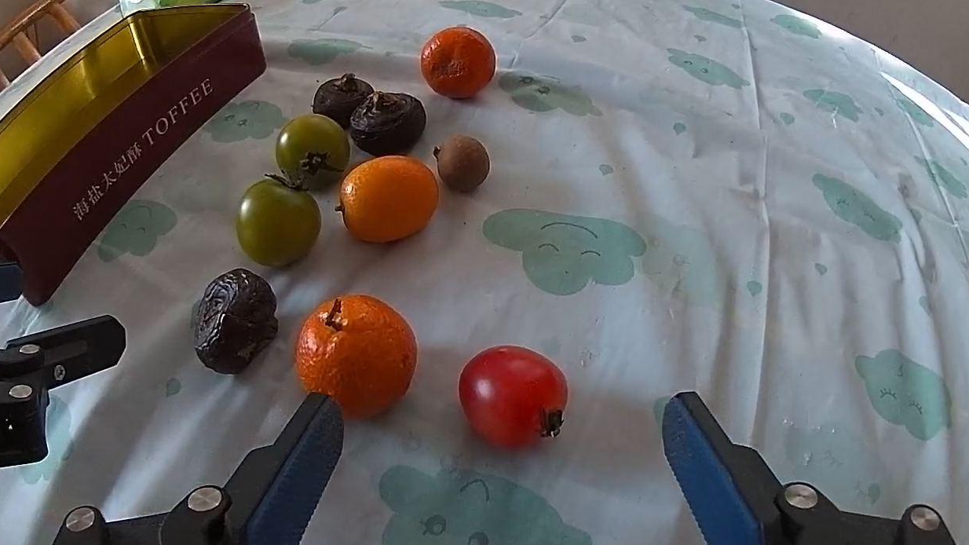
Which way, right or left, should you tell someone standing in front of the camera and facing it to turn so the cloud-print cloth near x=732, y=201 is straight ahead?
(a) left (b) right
a
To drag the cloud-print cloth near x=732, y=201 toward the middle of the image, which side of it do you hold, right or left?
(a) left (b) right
a
